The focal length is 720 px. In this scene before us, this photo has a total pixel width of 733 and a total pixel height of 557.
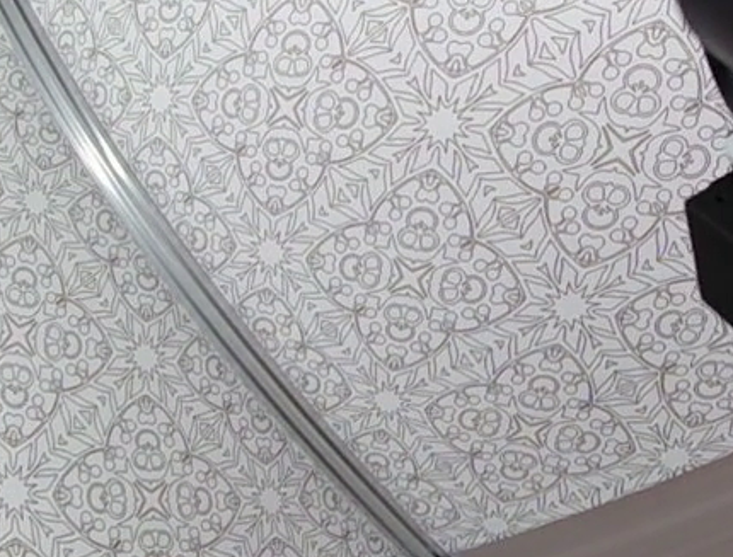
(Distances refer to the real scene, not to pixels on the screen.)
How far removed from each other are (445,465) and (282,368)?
0.22m

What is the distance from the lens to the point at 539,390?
71.6cm

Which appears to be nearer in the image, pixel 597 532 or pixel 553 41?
pixel 553 41

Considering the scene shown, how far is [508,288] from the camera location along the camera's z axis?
68.0 centimetres

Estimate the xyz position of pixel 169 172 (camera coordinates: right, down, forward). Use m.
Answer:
(-0.225, -0.116, 0.781)

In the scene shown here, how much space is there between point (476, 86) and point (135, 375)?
45.0 centimetres

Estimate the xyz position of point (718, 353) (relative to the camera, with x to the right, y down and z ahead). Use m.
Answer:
(0.330, 0.072, 0.620)

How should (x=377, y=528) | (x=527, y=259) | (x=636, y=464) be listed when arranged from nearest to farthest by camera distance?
1. (x=527, y=259)
2. (x=636, y=464)
3. (x=377, y=528)

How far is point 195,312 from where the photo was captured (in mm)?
813

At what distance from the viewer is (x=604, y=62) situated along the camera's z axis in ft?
1.83

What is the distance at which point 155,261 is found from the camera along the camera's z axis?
80.2 cm

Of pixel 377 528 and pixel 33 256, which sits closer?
pixel 33 256

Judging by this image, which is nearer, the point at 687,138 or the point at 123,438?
the point at 687,138

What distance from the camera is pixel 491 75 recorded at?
0.60m

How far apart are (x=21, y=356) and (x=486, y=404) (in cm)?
48.7

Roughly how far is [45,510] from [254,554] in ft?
0.79

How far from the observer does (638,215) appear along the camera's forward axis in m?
0.60

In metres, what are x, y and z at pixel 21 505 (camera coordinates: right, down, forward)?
(-0.324, 0.201, 0.566)

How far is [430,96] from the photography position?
24.88 inches

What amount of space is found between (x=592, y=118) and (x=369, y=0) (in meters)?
0.23

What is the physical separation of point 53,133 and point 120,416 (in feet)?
1.09

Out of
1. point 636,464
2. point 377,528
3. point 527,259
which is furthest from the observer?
point 377,528

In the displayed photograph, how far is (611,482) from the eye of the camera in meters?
0.73
